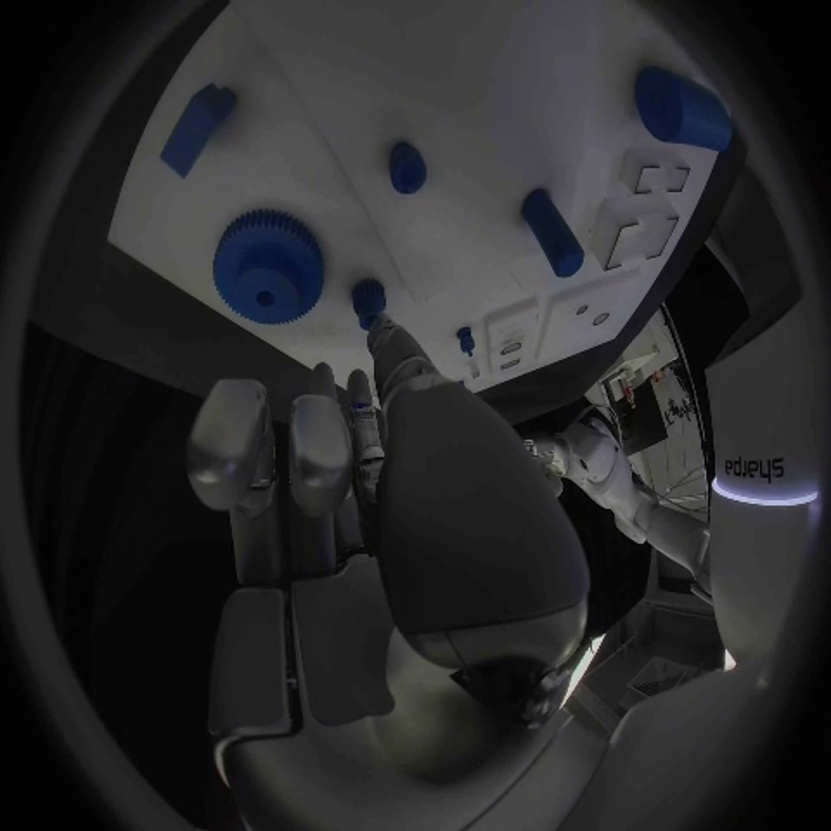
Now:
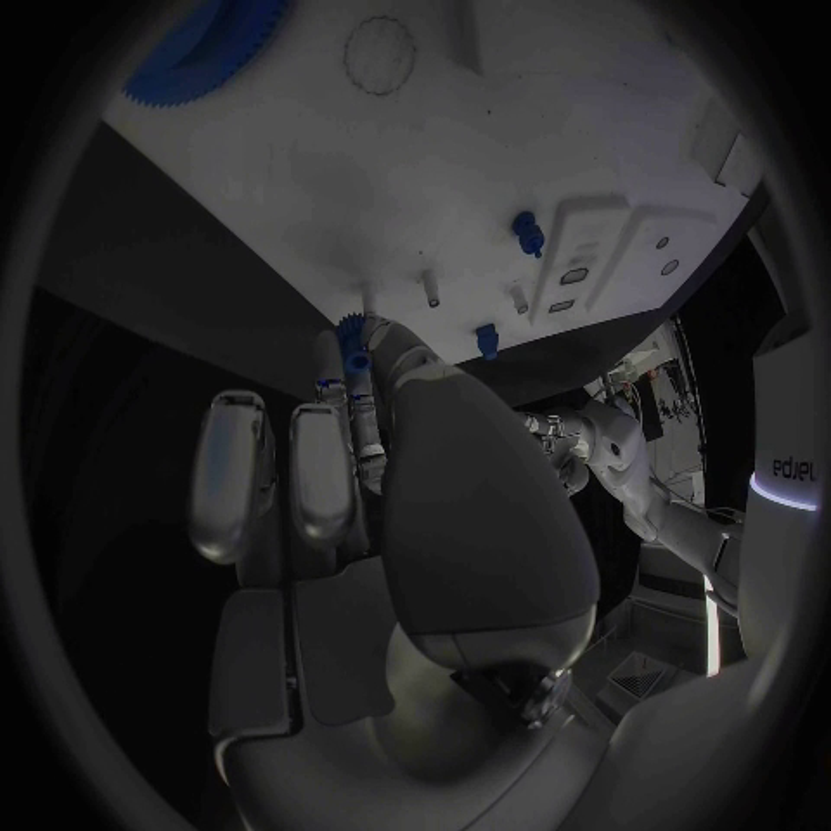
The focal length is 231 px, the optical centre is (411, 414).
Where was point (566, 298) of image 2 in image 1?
[512, 359]
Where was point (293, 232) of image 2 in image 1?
[330, 361]
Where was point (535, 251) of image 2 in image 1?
[468, 352]
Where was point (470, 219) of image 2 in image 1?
[427, 340]
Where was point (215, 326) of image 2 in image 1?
[278, 401]
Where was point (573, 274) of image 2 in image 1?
[510, 347]
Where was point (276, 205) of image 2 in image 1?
[320, 352]
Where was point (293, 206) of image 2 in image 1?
[330, 352]
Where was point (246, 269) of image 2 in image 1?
[302, 376]
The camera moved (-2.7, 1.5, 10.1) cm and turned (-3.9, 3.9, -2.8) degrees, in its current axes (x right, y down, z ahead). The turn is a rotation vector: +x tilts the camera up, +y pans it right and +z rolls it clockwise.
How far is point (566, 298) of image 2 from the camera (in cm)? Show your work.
In image 1: (512, 359)
Lens distortion: too large to triangulate
Depth by eye ~ 16.5 cm
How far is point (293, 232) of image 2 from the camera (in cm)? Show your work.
In image 1: (330, 361)
Lens distortion: too large to triangulate
Depth by eye ~ 9.0 cm
